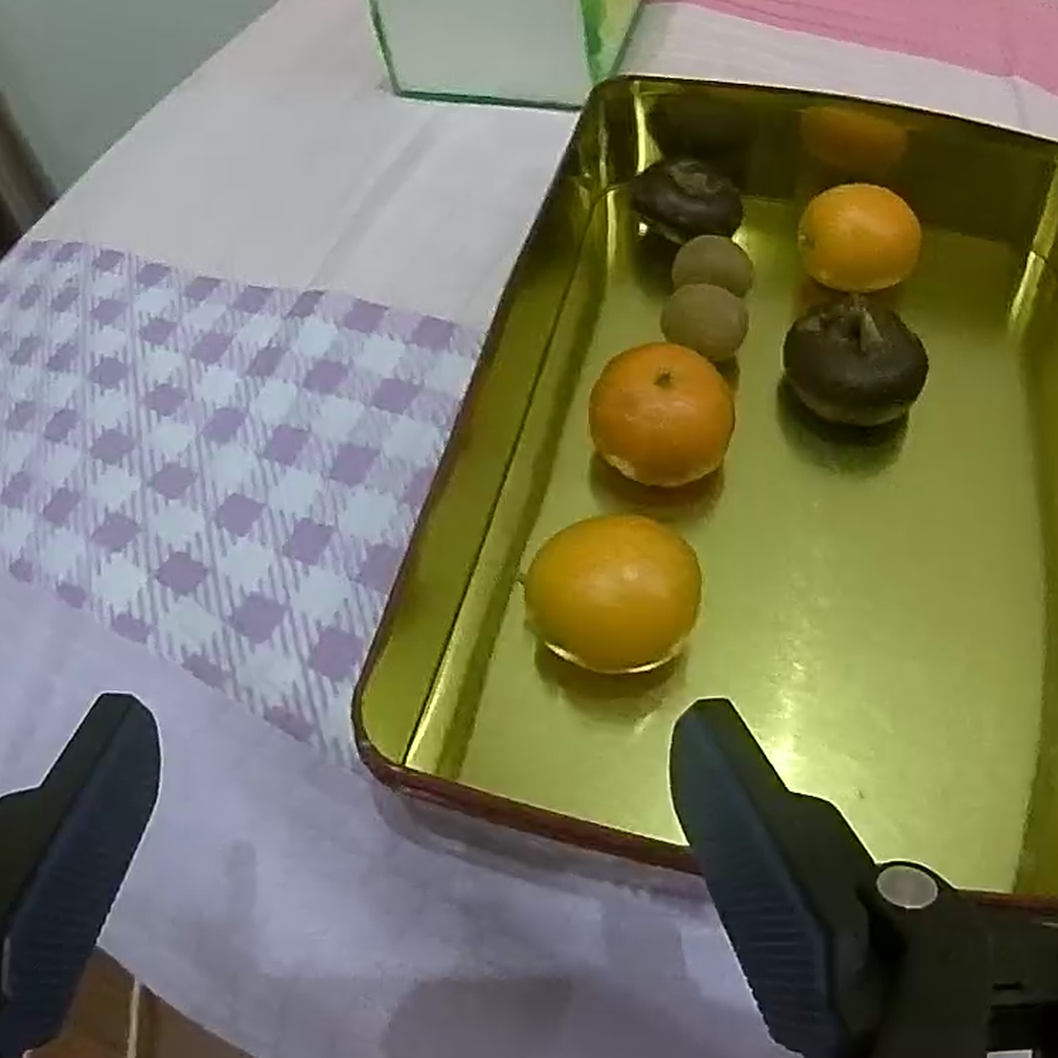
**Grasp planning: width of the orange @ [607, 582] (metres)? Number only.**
0.038

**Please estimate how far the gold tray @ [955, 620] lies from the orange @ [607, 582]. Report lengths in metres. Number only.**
0.097

